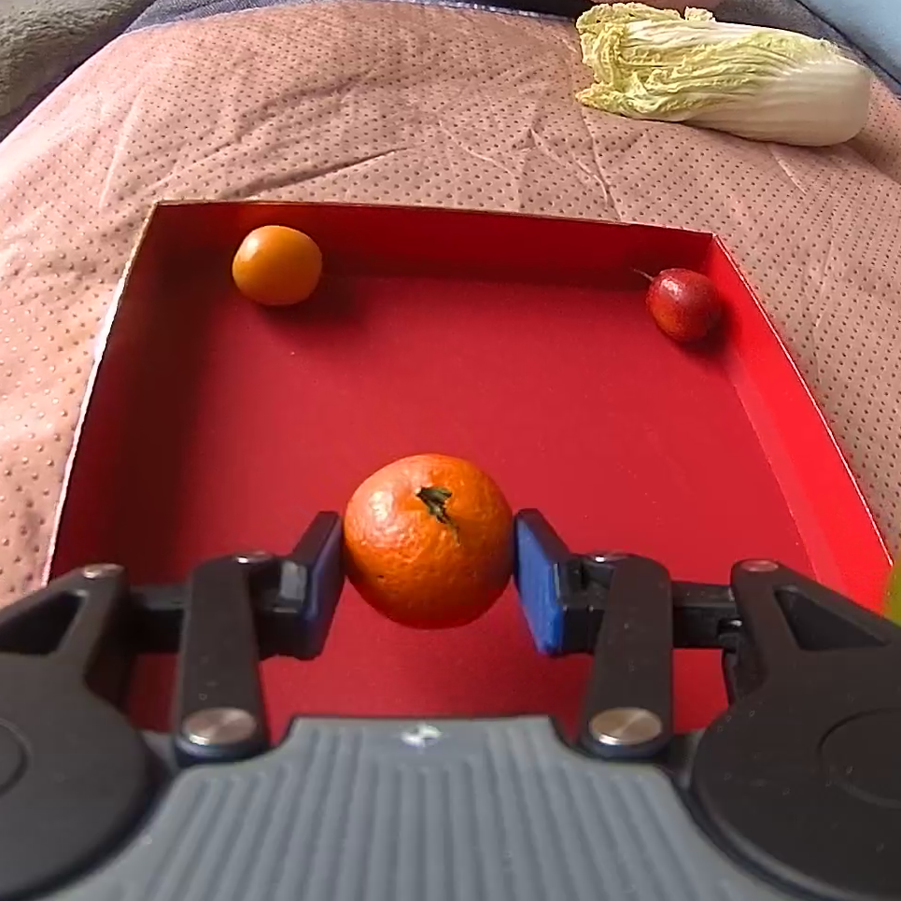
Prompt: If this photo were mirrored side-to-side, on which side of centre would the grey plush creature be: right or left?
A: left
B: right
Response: B: right

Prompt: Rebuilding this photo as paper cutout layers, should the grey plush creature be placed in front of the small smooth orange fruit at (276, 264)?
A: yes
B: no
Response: B: no

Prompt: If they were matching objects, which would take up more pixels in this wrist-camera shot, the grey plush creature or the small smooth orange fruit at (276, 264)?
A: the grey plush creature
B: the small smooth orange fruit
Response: B: the small smooth orange fruit

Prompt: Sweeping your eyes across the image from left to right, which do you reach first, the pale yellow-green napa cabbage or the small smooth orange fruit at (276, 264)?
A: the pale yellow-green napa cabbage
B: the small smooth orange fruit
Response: B: the small smooth orange fruit

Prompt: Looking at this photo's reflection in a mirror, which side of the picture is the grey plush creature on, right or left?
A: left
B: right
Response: B: right

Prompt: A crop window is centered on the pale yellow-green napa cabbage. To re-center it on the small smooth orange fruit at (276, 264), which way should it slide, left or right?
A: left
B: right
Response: A: left

